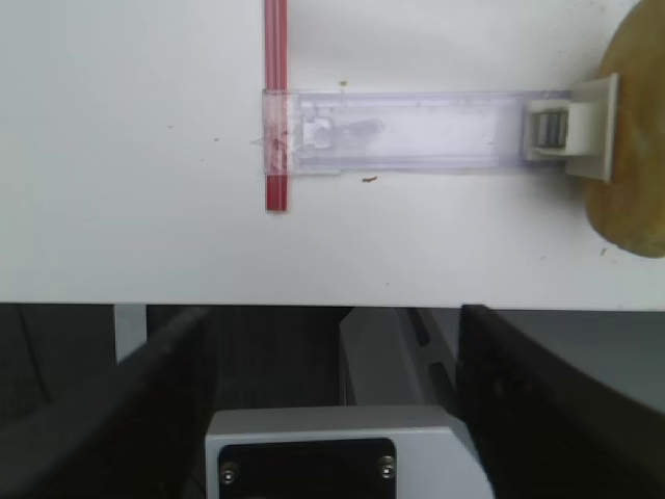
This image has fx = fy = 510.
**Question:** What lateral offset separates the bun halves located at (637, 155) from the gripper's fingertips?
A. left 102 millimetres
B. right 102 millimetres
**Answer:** B

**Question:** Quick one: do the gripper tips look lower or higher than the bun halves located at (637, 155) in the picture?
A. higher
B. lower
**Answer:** B

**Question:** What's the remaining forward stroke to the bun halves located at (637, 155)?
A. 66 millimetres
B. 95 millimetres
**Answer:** A

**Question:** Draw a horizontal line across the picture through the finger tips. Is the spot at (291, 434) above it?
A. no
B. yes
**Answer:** A

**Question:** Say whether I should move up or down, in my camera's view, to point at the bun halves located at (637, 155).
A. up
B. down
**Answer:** A

